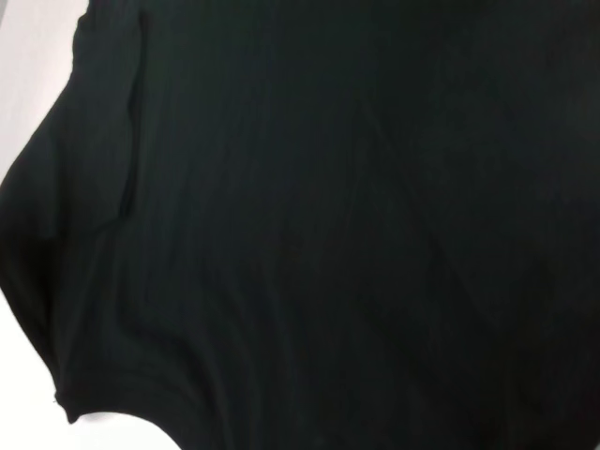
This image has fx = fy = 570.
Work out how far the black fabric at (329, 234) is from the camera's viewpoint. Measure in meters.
0.280 m

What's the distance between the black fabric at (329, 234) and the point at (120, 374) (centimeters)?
18.3 cm

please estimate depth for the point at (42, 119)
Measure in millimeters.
550 mm

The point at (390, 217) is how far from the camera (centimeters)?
25.9 cm

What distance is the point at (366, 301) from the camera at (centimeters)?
25.8 cm

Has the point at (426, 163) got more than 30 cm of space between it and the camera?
no

